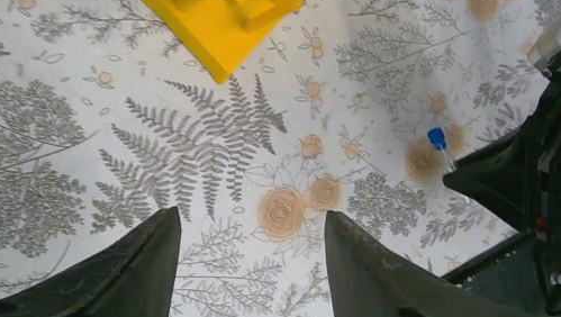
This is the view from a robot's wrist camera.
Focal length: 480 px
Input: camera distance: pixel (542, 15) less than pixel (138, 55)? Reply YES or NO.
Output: NO
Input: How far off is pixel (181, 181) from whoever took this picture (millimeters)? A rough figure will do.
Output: 328 mm
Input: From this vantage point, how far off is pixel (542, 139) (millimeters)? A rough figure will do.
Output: 310 mm
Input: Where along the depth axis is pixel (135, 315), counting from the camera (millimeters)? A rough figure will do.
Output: 91 mm
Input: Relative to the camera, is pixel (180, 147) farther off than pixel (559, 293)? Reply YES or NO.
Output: NO
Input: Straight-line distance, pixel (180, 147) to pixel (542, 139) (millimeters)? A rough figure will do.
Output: 233 mm
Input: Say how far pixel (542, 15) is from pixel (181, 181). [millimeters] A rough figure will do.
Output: 416 mm
